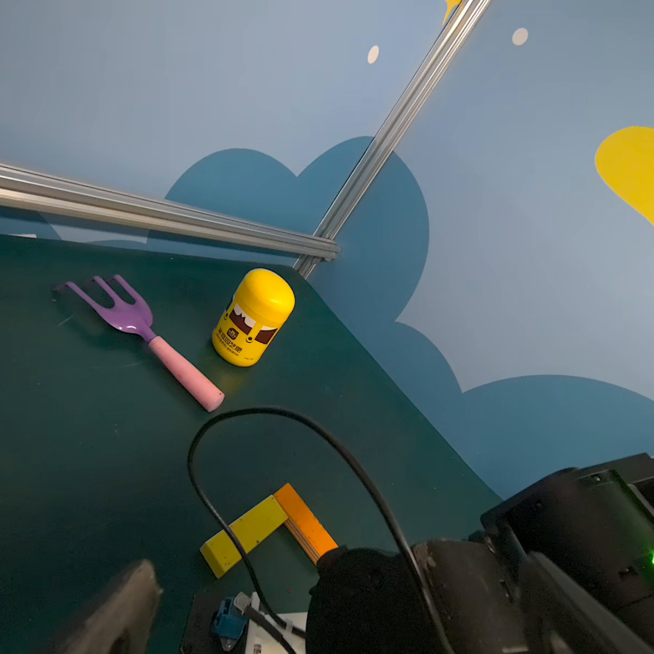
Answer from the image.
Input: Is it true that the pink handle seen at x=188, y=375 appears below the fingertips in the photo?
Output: No
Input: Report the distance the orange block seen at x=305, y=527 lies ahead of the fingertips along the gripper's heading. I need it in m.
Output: Roughly 0.192 m
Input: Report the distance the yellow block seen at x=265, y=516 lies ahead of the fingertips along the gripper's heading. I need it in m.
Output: Roughly 0.183 m
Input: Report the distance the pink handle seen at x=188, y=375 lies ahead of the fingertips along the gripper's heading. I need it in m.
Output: Roughly 0.279 m
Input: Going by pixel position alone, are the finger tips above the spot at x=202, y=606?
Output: Yes
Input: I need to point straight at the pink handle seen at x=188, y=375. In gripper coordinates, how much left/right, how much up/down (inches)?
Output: Left: 6.3 in, down: 4.5 in
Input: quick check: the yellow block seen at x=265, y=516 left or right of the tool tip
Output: Left
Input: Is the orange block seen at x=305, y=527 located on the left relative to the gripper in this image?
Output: Yes
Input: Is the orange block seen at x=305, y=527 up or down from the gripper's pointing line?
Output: Down
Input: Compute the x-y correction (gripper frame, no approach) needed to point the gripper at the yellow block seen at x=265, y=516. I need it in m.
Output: Left: 0.069 m, down: 0.204 m
